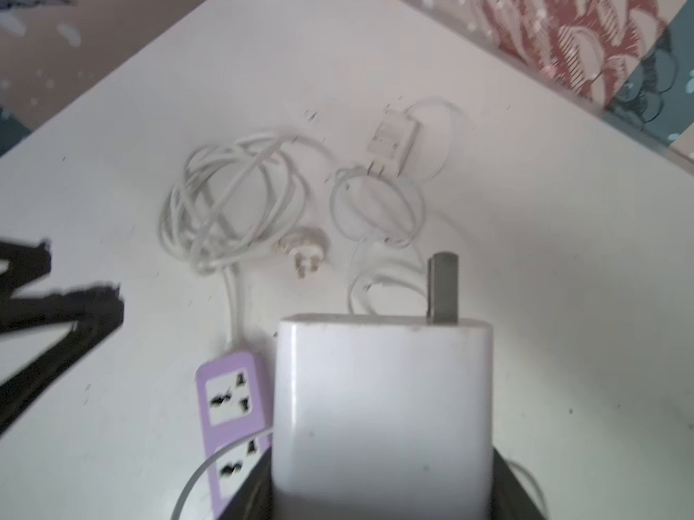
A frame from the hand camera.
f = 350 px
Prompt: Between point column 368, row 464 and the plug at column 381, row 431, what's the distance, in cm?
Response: 0.7 cm

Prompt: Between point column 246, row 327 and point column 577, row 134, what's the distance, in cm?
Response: 42.2 cm

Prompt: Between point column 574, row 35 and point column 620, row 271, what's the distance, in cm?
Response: 27.2 cm

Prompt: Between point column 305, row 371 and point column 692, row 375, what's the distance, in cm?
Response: 40.8 cm

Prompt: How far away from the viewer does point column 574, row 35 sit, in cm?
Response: 39.9 cm

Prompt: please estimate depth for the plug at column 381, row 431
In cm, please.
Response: 7.4 cm

